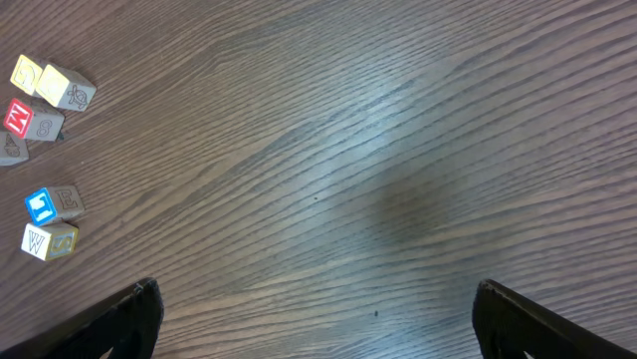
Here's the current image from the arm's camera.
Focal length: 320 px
**Which way does the pale block at (16, 158) need to move, left or right, to be horizontally centred in the photo?**
right

**Along the image's horizontal axis, which side of the jaws does the cream hammer-marked cube at (30, 66) fall on?**
left

**Take the cream hammer-marked cube at (30, 66) as the reference point: in the frame, is the pale block at (16, 158) up or down from it?**
down

